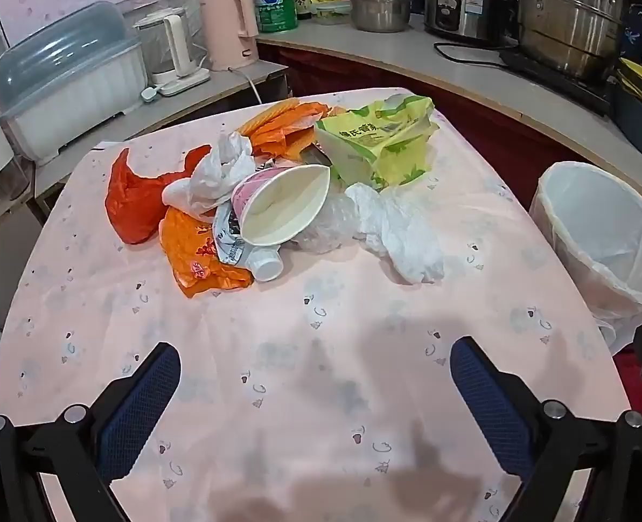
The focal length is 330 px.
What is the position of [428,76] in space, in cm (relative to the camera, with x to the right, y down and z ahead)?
(20.3, -34.0, 52.6)

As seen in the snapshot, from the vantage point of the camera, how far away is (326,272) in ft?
0.987

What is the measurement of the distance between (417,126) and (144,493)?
409 millimetres

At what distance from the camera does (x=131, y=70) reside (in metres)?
0.597

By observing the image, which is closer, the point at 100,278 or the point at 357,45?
the point at 100,278

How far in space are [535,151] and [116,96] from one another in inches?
35.64

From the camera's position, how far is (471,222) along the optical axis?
0.325 metres

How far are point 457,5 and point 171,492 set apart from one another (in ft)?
3.369

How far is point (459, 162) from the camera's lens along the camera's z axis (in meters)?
0.391

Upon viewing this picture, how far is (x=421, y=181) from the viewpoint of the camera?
1.218 ft

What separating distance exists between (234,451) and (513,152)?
62.7 centimetres

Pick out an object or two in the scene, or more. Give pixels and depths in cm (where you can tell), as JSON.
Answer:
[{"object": "red plastic bag", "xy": [134, 197], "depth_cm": 29.5}, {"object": "small white bottle", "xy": [266, 264], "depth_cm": 27.3}, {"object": "covered dish rack", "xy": [69, 73], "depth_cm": 48.9}, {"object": "pink-clothed table", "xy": [312, 407], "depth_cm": 22.5}, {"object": "white-lined trash bin", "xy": [608, 240]}, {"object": "crushed paper cup", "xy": [282, 202], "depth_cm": 25.4}]

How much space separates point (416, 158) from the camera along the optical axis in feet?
1.219

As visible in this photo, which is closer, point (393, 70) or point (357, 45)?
point (393, 70)

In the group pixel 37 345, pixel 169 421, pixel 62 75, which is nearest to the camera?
pixel 169 421

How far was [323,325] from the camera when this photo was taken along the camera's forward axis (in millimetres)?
268

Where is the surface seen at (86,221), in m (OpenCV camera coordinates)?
(-0.338, -0.055, 0.391)

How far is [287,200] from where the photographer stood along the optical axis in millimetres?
255
